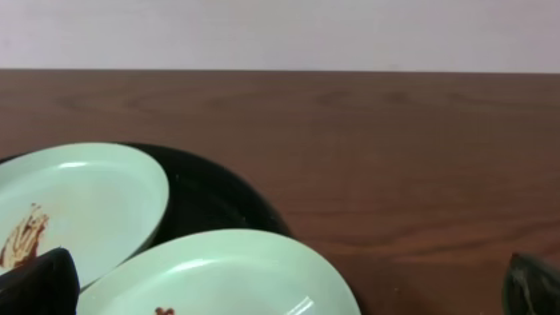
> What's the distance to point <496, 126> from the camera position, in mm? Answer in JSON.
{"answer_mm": 441}
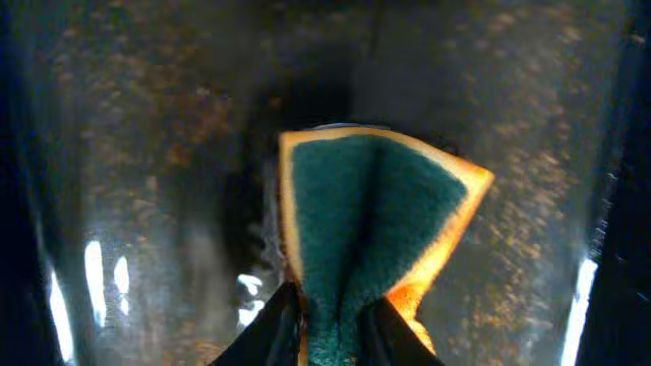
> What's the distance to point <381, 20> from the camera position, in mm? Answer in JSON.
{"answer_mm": 91}
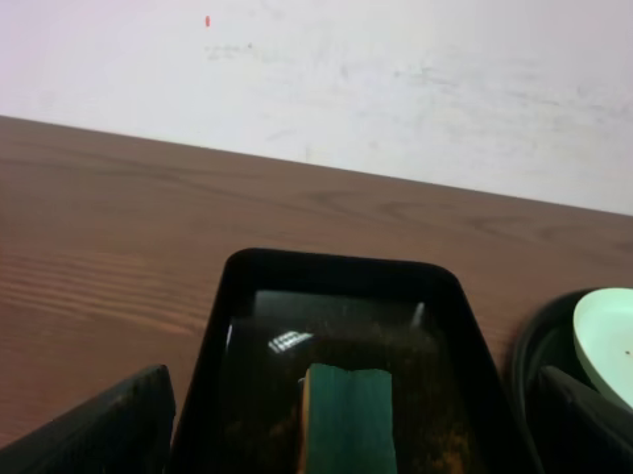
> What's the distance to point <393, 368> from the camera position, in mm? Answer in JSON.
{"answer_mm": 307}
